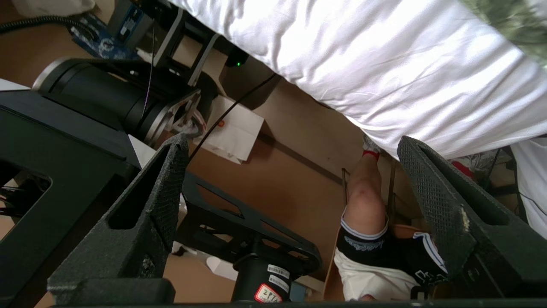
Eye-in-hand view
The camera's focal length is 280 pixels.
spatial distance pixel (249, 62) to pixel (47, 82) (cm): 69
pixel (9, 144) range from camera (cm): 29
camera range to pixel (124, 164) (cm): 33
